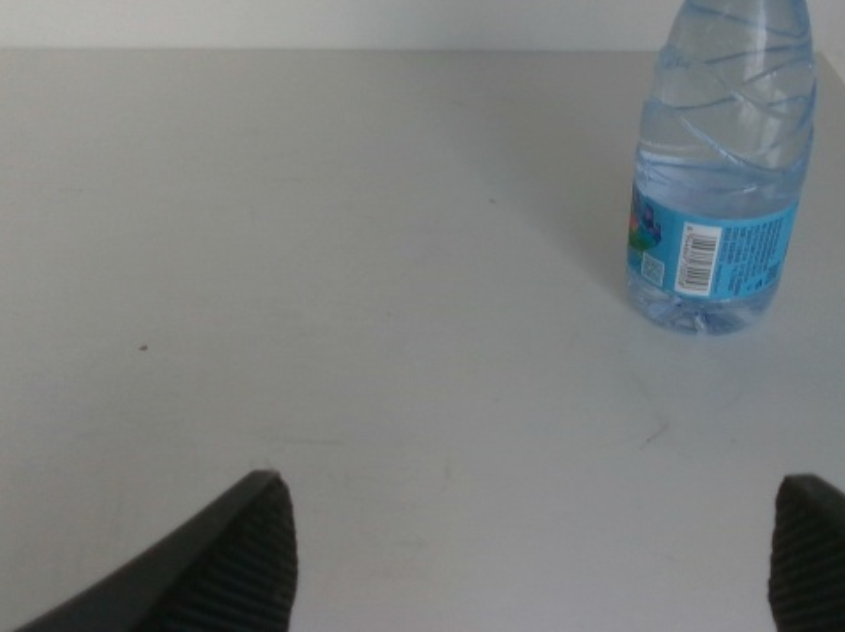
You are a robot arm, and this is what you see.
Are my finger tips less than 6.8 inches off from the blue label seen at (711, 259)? No.
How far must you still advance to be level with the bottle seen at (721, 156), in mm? 195
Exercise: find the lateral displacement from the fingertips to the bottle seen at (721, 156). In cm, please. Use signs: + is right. 7.5
